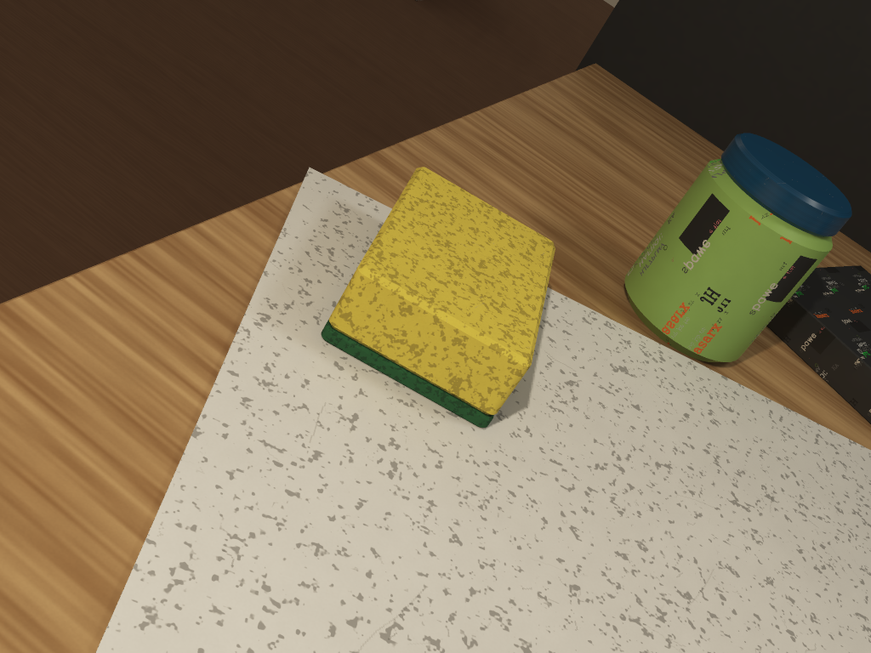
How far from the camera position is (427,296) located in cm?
36.5

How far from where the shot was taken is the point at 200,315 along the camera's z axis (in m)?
0.36

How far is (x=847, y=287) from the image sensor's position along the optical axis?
66.0 centimetres

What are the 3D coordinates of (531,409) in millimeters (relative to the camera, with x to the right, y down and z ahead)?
(38, 33, 408)

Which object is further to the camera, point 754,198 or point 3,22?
point 3,22

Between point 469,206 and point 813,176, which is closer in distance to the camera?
point 469,206

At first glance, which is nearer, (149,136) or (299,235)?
(299,235)

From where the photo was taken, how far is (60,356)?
0.31 meters

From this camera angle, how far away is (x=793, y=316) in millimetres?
595

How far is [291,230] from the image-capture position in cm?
42.4

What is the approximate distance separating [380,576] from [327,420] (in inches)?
2.46

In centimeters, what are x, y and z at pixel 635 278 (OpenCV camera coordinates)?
(10.3, -2.5, 52.9)

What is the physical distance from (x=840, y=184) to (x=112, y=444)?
27.88 inches

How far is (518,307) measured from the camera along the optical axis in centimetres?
39.2

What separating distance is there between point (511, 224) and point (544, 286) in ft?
0.14

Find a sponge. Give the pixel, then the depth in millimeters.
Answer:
(446, 298), 370 millimeters

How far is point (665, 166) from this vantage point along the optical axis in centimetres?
75.6

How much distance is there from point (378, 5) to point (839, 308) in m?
2.65
